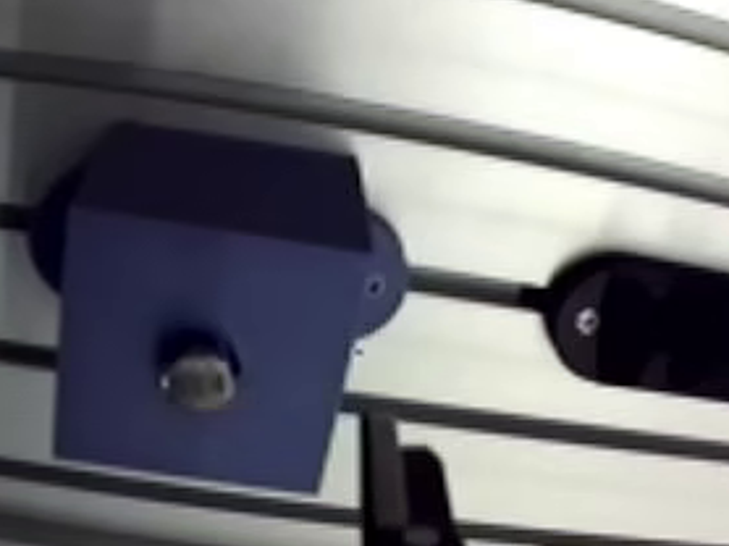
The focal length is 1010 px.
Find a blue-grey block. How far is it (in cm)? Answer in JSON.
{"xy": [218, 221], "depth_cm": 24.1}
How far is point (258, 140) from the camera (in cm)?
29.6
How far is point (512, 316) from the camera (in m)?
0.330
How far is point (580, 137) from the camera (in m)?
0.299
